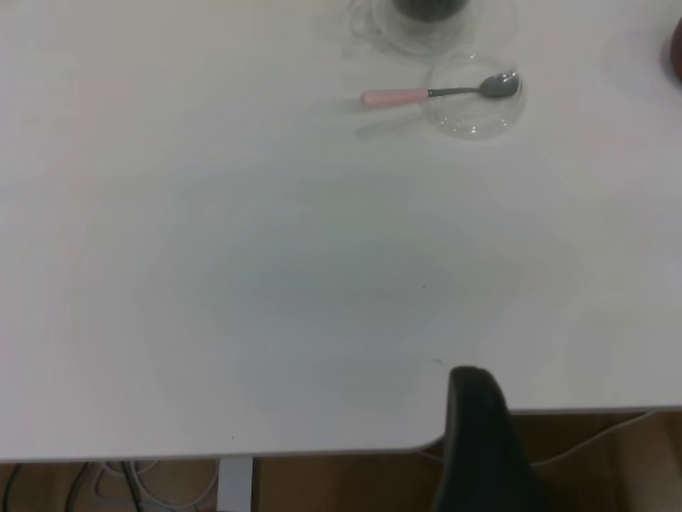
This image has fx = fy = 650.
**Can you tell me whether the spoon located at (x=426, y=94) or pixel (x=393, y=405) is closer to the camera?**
Going with pixel (x=393, y=405).

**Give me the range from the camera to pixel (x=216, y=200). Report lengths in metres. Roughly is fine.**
It's 0.54 m away.

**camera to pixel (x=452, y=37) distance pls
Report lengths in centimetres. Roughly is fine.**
It's 59 cm away.

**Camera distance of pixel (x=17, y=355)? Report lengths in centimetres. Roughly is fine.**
That's 49 cm.

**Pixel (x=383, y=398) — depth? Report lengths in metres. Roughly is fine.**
Depth: 0.47 m.

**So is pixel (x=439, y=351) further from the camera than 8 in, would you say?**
Yep

